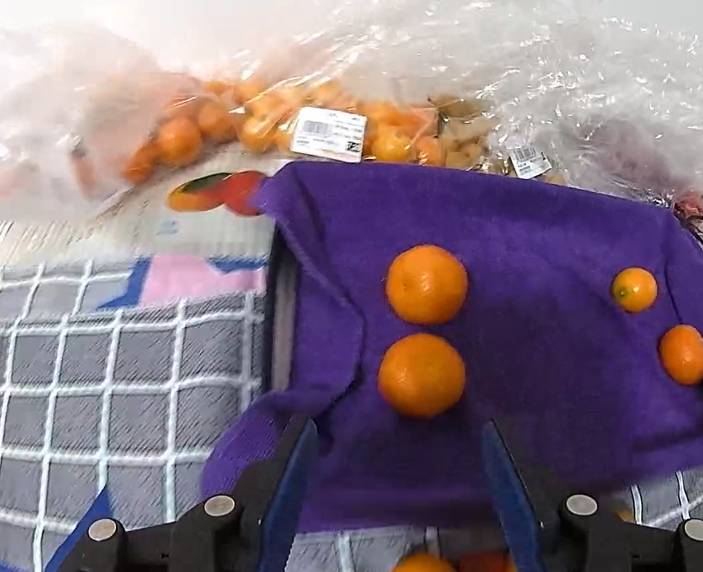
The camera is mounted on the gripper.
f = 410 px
[request] Compute the depth of the purple towel located at (528, 326) in camera coordinates. Answer in centimetres. Leave out the unit.
[reply] 23.6
[request] Find the depth of the grey checked cloth located at (72, 393). Answer in centimetres. Leave out the unit.
[reply] 19.2
[request] Work out how far the spot at pixel (276, 285) is from the camera's viewpoint. Answer in centimetres. Leave out the unit.
[reply] 21.6
[request] For this image, determine the depth of the spot at pixel (475, 156). Answer in centimetres. Leave out the unit.
[reply] 29.7
[request] Can you estimate how far the purple towel located at (528, 326) is from the grey checked cloth located at (72, 393) in centimetres? Leave out the unit.
[reply] 27.5
[request] How far off is the spot at pixel (54, 270) from whoever took this picture in centimetres? Leave out the unit.
[reply] 23.5
